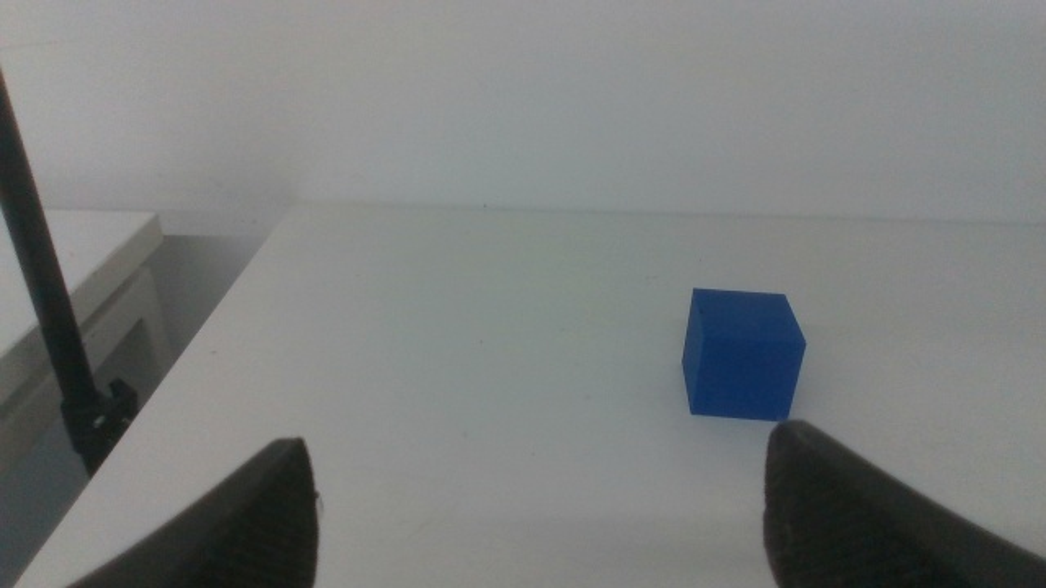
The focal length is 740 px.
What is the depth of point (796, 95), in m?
0.579
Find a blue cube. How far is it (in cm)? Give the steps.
Location: (744, 355)
Edges: (739, 417), (748, 293)
Span in the image = √((748 - 739)² + (417 - 293)²) = 124 px
Actual span ≈ 6.6 cm
Distance from the camera = focal length × actual span / span in the image = 740 × 6.6 / 124 = 39.4 cm
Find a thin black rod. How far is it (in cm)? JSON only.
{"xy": [58, 329], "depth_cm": 39.7}
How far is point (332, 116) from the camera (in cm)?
59.2
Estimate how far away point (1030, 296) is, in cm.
51.9
